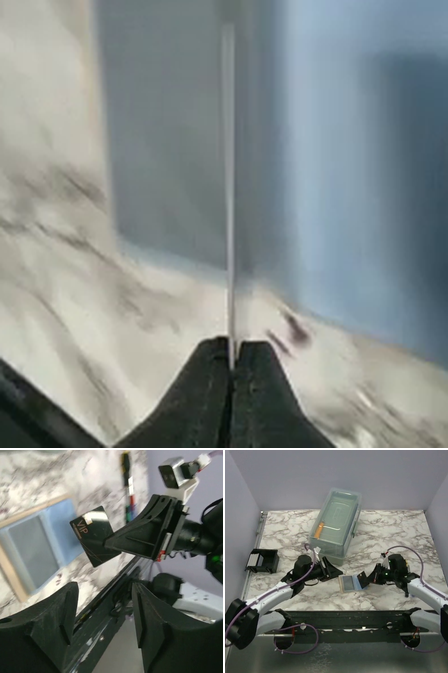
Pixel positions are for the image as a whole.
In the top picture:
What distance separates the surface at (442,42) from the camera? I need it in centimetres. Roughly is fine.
17 centimetres
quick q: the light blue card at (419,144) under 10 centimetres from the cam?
No
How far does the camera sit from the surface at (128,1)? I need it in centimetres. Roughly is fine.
23 centimetres
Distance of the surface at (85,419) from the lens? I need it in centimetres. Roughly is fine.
34 centimetres
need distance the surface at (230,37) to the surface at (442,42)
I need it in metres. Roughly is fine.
0.05 metres
